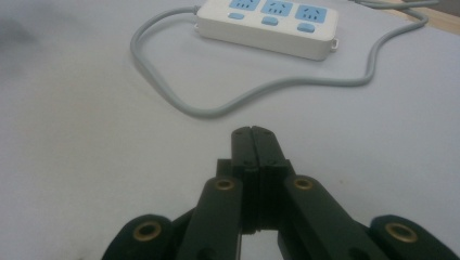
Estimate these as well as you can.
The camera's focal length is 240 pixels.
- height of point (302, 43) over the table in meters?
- Its height is 0.019 metres.
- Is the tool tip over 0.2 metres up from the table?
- Nope
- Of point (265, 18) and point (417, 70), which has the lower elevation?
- Point (417, 70) is lower.
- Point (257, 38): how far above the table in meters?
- It's 0.015 metres up.
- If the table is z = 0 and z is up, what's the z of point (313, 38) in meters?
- Its height is 0.028 metres.
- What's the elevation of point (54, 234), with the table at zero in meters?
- It's 0.000 metres up.
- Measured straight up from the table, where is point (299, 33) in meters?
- It's 0.029 metres up.
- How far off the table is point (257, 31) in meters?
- Its height is 0.024 metres.
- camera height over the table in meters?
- The camera is at 0.184 metres.
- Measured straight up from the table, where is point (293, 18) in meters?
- It's 0.030 metres up.
